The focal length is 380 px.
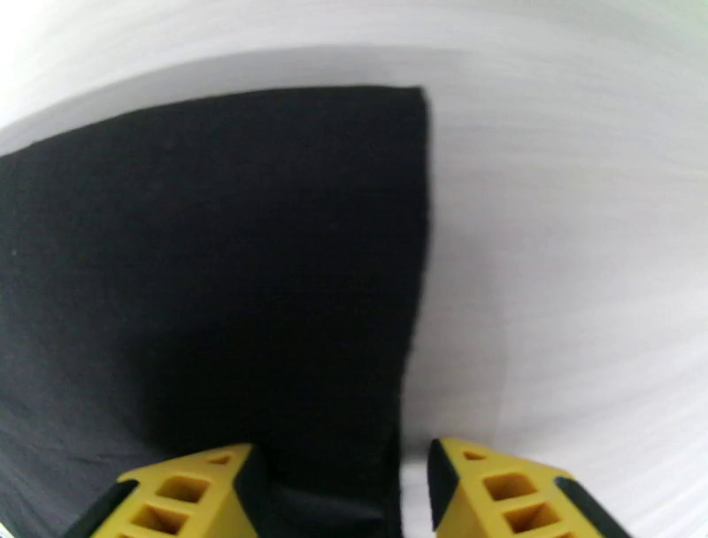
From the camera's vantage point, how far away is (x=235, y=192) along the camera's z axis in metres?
0.07

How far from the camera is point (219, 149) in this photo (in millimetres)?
70

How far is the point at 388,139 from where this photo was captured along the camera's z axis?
2.82 inches

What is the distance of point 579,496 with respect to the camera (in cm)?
5.2

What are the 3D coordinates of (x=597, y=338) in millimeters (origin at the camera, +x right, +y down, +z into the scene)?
(67, 18, 82)

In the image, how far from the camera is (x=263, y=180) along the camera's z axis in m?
0.07

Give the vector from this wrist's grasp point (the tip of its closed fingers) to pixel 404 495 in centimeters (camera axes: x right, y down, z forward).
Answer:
(1.4, 1.7, 0.5)

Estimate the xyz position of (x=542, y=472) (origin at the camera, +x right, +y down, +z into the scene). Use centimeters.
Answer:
(4.2, 4.4, 6.4)

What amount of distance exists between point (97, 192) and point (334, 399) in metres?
0.07

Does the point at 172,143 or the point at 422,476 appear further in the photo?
the point at 422,476

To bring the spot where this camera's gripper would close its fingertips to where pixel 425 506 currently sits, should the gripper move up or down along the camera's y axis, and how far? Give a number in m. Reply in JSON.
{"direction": "down", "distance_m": 0.024}

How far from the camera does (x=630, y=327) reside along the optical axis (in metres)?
0.08

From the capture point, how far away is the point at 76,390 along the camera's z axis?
0.08m

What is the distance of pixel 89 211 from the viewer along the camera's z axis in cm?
7.1

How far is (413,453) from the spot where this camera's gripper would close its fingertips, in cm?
1.5

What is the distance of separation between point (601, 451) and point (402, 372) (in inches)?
3.34

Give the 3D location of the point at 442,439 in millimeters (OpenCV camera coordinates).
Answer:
(23, 42, 86)

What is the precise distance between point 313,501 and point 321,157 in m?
0.09

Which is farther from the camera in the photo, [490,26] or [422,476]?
[422,476]

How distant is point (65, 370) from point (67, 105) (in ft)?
0.24

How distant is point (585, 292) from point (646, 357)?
4.0 cm

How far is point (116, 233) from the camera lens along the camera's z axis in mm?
72

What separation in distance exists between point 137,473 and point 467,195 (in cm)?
9.5

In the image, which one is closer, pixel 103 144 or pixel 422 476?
pixel 103 144

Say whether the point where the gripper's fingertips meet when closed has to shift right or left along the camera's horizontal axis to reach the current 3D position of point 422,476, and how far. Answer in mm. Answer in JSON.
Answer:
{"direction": "right", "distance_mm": 18}
